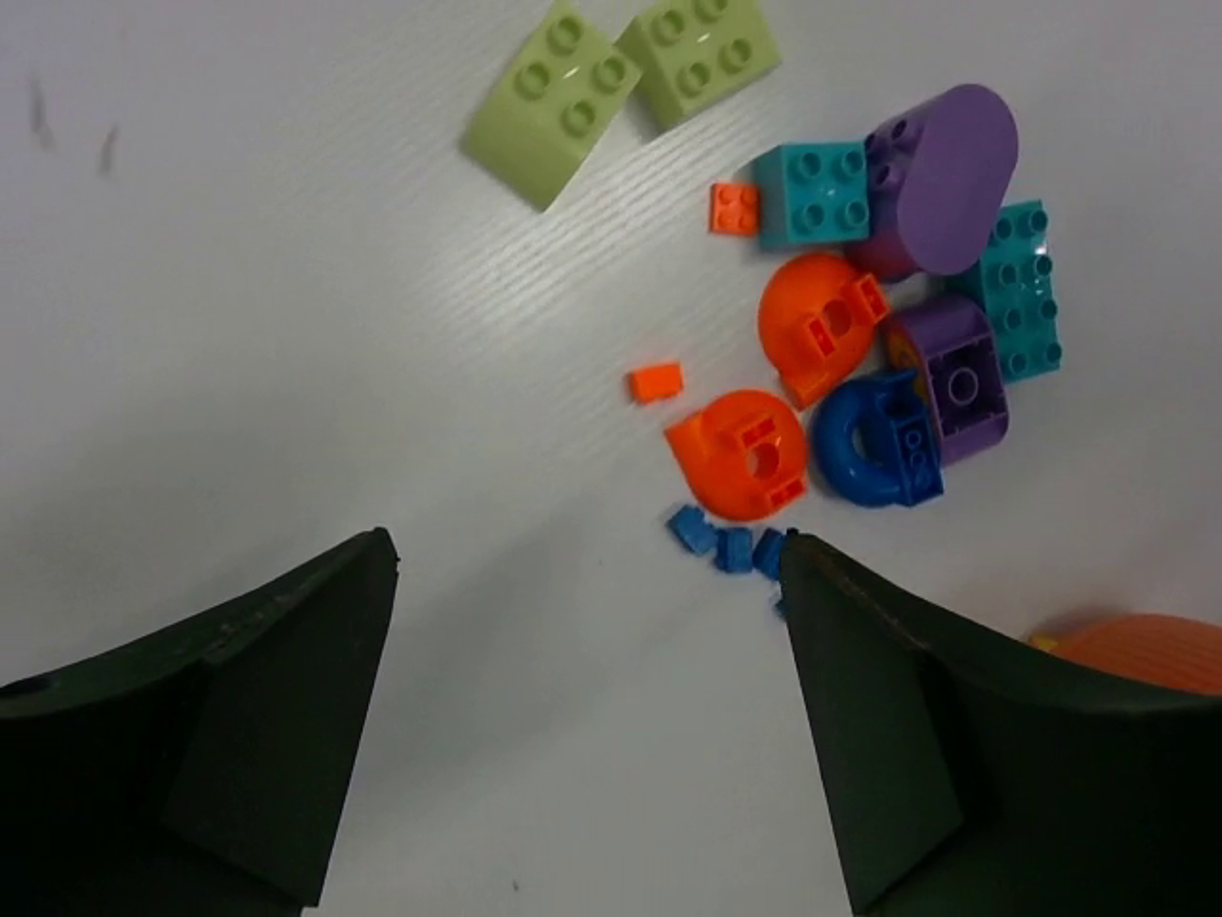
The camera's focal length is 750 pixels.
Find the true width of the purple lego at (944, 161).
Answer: 4.5 cm
